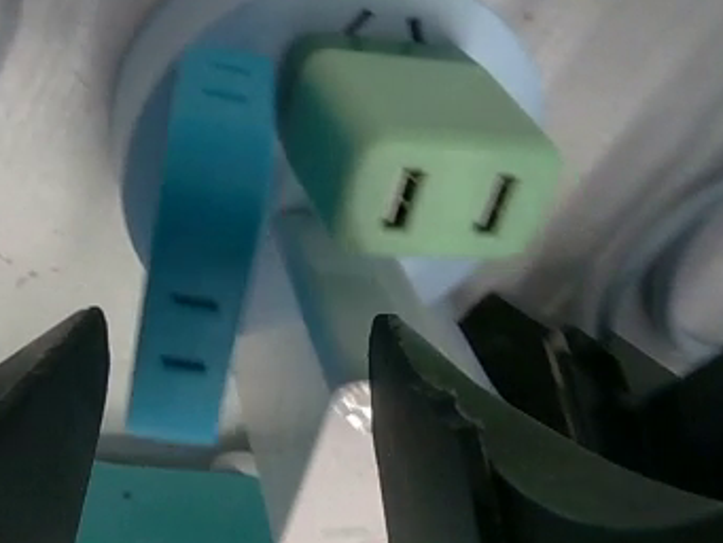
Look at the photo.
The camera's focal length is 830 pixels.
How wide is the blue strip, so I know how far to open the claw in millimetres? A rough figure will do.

Roughly 17 millimetres.

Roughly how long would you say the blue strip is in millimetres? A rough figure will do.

Roughly 72 millimetres.

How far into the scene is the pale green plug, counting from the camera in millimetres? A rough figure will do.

Roughly 138 millimetres.

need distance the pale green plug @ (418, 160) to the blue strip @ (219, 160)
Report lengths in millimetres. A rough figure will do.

Roughly 33 millimetres.

